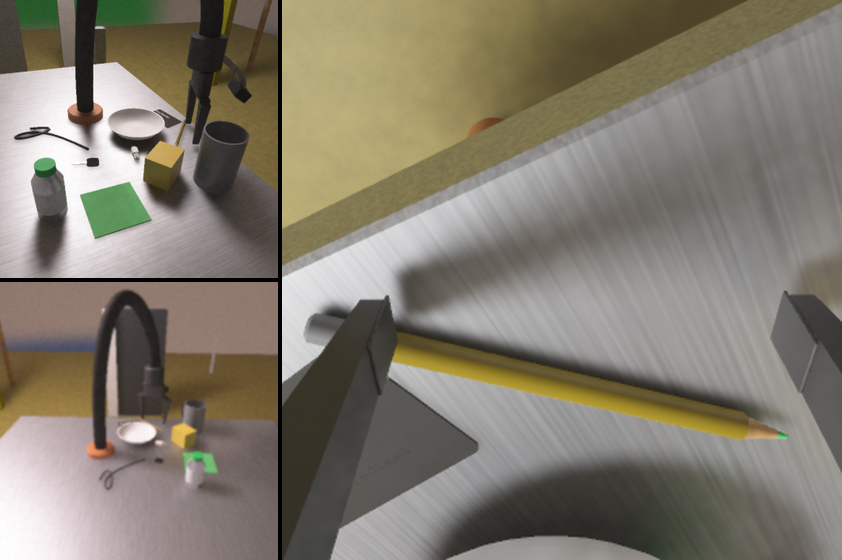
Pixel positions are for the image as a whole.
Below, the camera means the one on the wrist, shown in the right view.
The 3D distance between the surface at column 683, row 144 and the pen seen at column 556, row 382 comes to 3 in.
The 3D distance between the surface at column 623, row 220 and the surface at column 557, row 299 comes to 1 in.
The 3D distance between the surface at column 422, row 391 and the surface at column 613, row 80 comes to 4 in.
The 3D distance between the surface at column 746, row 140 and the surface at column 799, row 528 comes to 6 in.
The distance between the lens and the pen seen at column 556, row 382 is 6 in.
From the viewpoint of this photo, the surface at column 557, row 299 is 5 in away.
